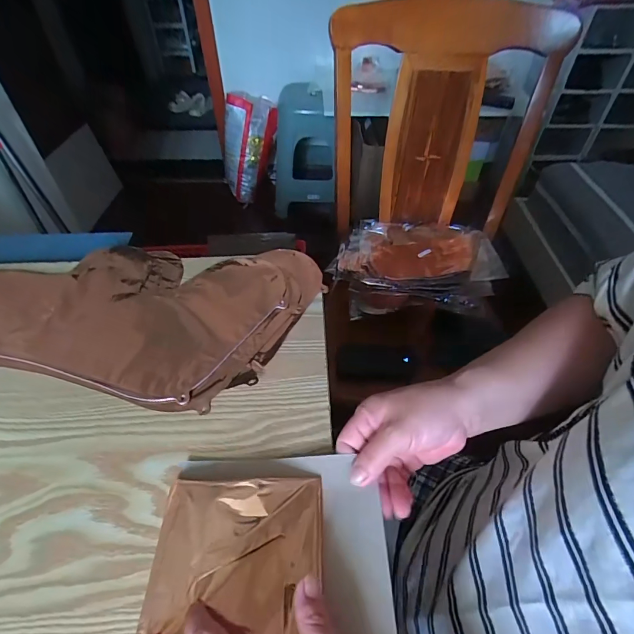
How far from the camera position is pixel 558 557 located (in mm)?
219

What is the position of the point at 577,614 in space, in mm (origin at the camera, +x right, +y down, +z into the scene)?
(139, 159, 201)

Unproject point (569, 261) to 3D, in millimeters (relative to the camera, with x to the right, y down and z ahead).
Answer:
(1175, -259, 1757)

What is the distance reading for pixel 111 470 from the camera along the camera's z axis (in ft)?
1.07

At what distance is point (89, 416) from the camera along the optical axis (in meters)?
0.36

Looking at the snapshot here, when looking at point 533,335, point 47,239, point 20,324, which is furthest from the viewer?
point 47,239

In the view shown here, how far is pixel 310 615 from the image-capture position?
22.4 cm

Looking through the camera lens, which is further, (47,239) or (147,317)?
(47,239)

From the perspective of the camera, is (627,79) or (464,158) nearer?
(464,158)

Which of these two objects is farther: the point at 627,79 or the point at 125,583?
the point at 627,79

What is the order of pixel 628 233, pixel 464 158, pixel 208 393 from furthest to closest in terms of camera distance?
pixel 628 233 > pixel 464 158 > pixel 208 393

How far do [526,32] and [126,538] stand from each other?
3.460ft

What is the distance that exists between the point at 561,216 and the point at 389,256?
4.067 feet

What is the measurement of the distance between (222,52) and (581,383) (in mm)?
2114

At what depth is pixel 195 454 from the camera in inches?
12.95

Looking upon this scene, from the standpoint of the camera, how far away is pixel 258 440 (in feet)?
1.12

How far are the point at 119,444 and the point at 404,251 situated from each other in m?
0.71

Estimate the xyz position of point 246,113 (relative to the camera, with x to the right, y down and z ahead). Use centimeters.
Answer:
(-34.8, -100.9, 186.6)

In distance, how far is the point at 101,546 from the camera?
0.29m

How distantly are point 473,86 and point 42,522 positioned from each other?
3.287 ft

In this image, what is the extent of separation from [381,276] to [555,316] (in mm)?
486

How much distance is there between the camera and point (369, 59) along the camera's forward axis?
6.285ft

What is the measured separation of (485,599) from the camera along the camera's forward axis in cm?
26.6
